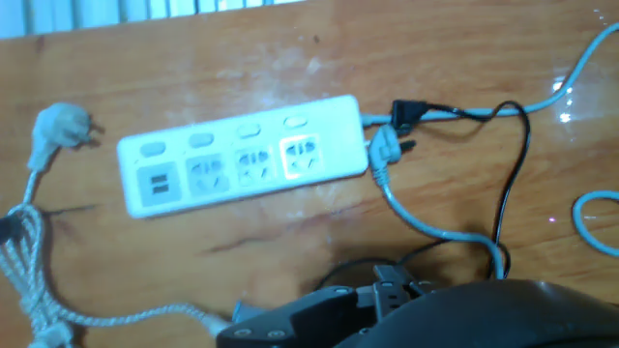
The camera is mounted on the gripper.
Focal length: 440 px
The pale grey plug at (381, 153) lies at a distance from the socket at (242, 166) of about 11.5 cm.
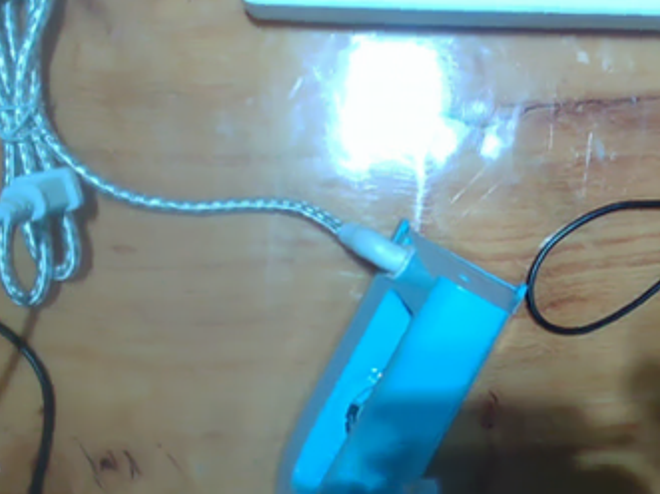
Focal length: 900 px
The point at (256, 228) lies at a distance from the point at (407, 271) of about 8.9 cm.
